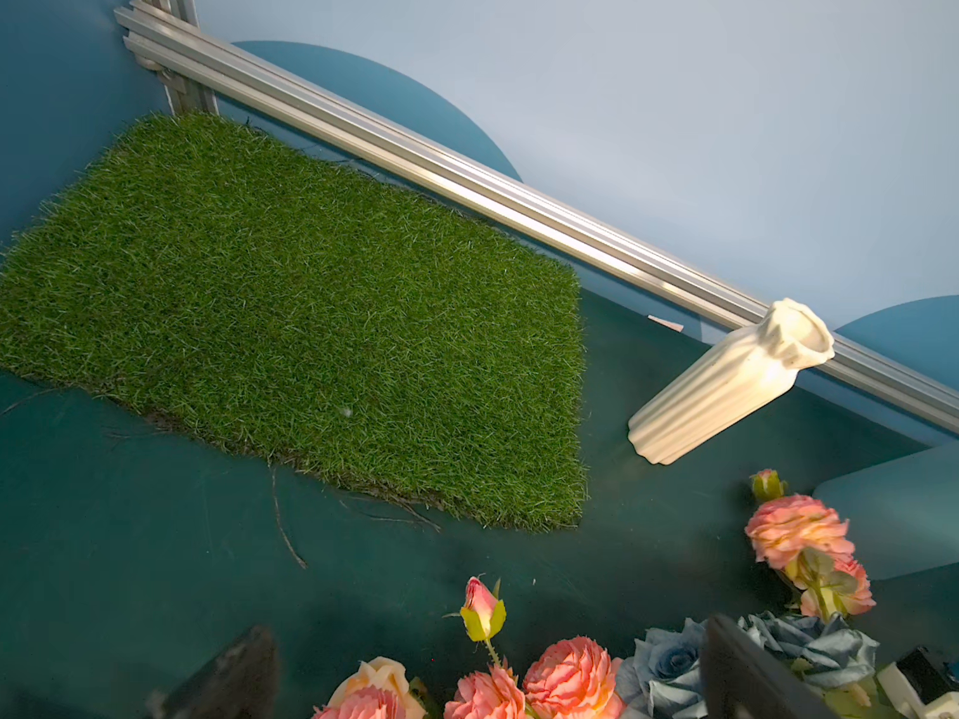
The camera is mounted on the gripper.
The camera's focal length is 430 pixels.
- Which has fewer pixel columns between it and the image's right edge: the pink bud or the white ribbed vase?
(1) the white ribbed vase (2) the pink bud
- (1) the white ribbed vase
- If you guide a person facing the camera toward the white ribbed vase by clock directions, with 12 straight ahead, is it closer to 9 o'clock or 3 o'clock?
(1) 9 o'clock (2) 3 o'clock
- (1) 9 o'clock
